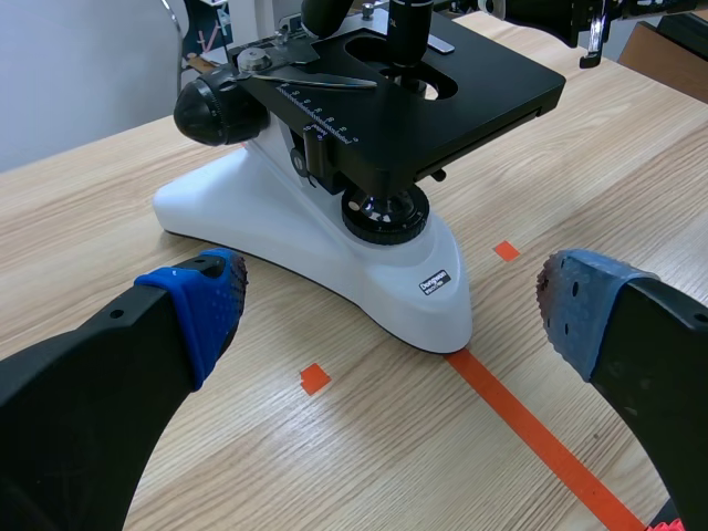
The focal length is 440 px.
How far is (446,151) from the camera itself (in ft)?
0.715

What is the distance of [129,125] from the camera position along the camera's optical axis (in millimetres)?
1244

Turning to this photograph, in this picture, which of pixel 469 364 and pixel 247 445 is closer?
pixel 247 445

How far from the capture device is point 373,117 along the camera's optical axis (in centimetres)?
22.7

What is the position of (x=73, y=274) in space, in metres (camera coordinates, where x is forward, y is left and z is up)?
(0.376, 0.248, -0.001)

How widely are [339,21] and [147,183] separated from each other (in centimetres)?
28.2

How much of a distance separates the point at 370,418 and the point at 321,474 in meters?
0.049

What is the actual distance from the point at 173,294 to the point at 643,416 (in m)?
0.101

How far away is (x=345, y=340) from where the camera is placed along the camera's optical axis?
13.39 inches

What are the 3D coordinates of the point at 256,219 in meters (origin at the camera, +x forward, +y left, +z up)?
(0.356, 0.083, 0.044)

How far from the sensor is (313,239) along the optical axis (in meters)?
0.337

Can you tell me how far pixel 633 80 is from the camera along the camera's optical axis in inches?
24.40

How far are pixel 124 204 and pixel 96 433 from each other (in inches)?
16.45

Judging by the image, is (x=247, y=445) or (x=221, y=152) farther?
(x=221, y=152)

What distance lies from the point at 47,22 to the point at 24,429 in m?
1.231

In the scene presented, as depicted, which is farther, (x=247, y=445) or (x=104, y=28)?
(x=104, y=28)

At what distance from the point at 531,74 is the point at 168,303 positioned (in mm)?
248

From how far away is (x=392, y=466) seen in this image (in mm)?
283

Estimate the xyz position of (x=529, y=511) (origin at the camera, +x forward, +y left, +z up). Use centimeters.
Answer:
(26.8, -10.7, -14.9)

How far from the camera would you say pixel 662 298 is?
0.271ft

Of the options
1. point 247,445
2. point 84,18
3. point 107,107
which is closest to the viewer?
point 247,445

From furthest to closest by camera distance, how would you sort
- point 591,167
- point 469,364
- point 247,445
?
1. point 591,167
2. point 469,364
3. point 247,445

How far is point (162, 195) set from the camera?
1.270 feet
